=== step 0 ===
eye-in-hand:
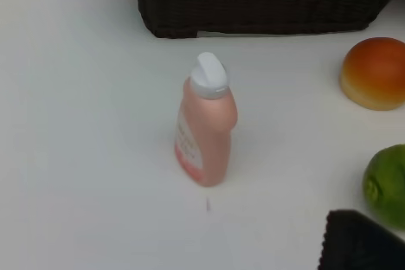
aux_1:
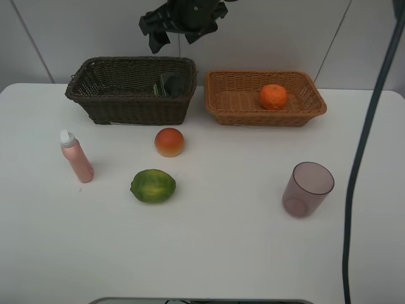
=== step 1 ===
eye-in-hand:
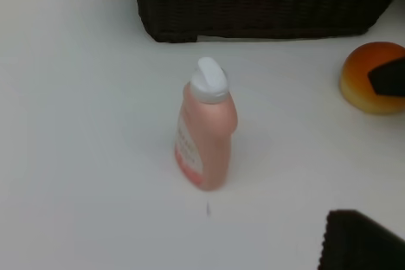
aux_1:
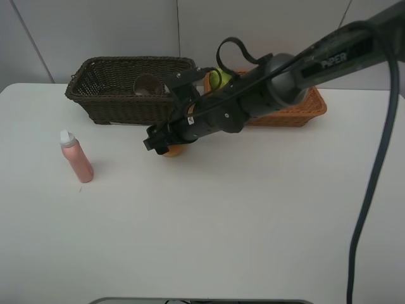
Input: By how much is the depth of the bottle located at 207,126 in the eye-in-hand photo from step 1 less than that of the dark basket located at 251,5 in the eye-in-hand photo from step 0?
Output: 13.6 cm
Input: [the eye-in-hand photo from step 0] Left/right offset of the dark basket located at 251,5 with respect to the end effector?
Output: right 11.0 cm
